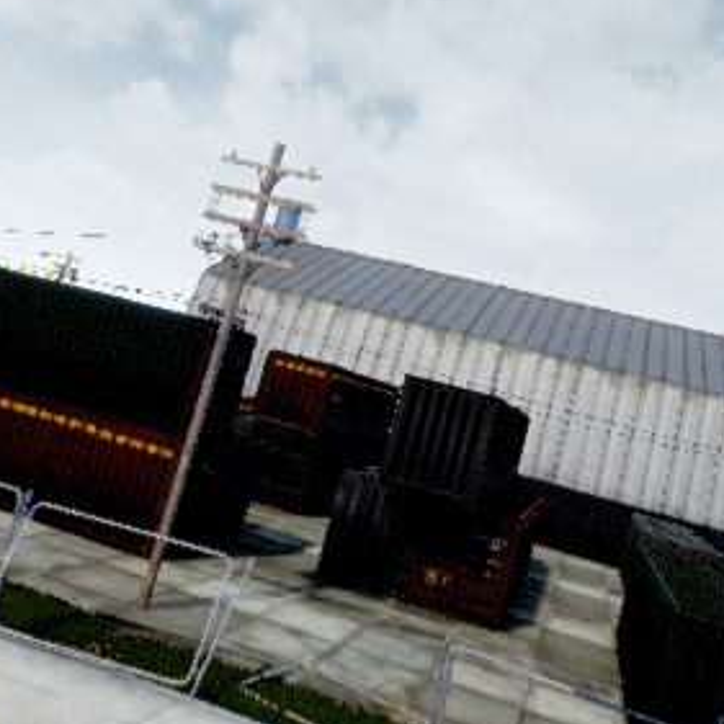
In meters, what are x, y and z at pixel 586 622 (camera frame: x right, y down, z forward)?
(7.32, 8.31, 26.86)

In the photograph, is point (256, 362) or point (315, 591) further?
point (256, 362)

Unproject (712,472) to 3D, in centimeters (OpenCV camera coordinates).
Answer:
(2342, 731, 5386)

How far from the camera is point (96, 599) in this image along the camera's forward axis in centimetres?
1720

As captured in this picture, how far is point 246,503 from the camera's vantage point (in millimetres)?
25792

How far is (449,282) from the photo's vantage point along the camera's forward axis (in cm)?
7107

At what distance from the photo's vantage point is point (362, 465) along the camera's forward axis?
4066cm

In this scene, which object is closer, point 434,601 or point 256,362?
point 434,601

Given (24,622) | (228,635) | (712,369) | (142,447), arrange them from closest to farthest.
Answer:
(24,622) → (228,635) → (142,447) → (712,369)

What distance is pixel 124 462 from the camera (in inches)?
848

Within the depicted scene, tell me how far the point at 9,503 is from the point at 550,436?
4112cm

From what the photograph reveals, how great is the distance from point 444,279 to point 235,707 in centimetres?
5988

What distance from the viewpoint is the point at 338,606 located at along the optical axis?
69.5ft

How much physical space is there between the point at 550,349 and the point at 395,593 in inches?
1539

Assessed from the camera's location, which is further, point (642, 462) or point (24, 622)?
point (642, 462)

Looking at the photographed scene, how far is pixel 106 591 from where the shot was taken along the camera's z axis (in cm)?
1785

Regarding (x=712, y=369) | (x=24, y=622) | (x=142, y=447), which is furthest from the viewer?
(x=712, y=369)

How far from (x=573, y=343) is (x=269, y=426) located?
33641 mm

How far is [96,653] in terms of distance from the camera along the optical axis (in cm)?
1531

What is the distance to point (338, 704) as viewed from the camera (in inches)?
571

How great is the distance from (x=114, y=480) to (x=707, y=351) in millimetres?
52849

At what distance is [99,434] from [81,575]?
172 inches

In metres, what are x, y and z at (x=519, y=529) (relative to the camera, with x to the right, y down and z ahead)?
(4.34, 4.48, 22.47)
